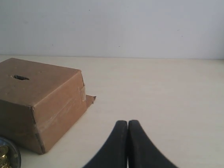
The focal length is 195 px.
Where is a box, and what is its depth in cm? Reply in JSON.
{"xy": [43, 104], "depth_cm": 31.2}
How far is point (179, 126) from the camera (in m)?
0.396
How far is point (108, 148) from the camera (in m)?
0.082
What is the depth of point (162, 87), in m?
0.527
